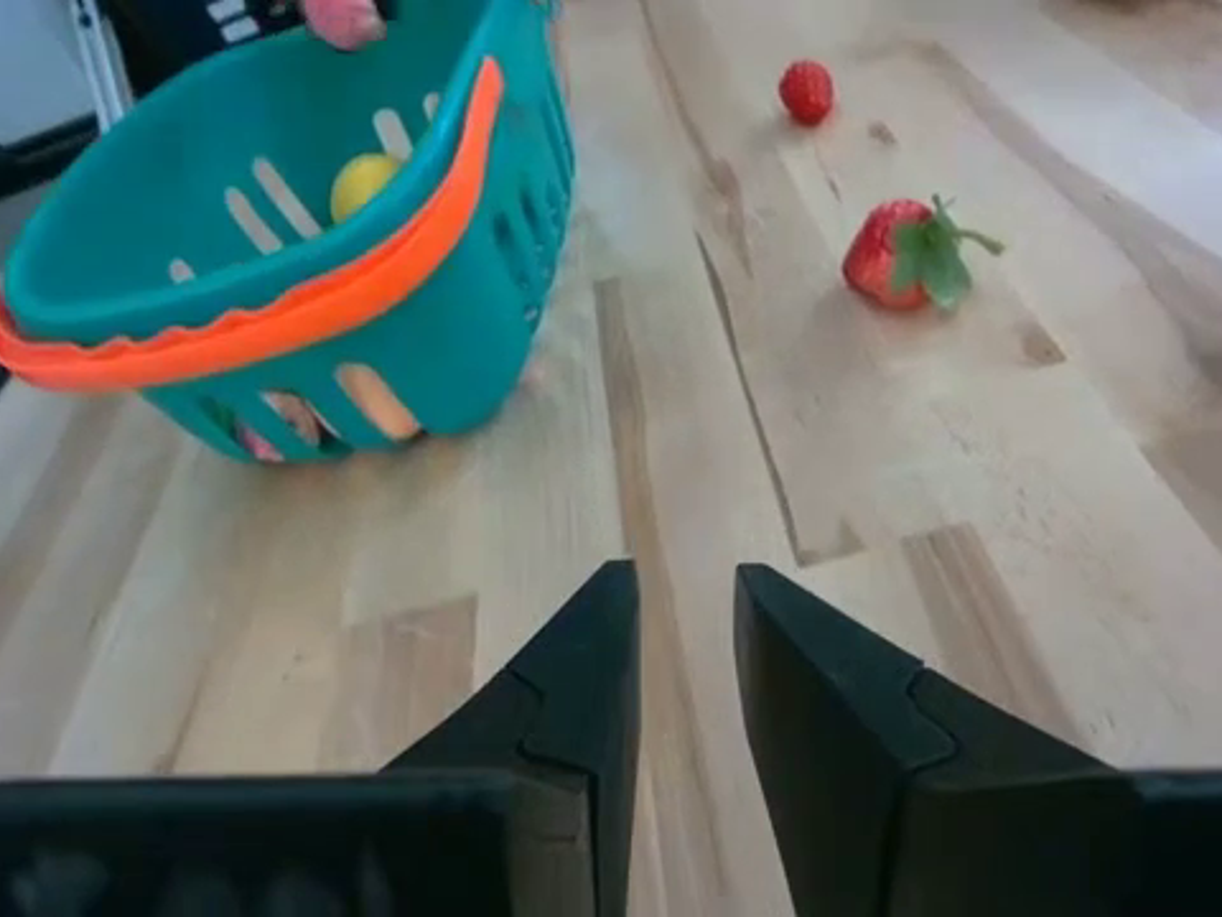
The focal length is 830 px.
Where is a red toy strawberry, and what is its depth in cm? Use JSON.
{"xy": [905, 271], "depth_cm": 25.1}
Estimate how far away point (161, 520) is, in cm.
30.9
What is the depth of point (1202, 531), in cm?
18.7
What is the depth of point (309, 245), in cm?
21.3
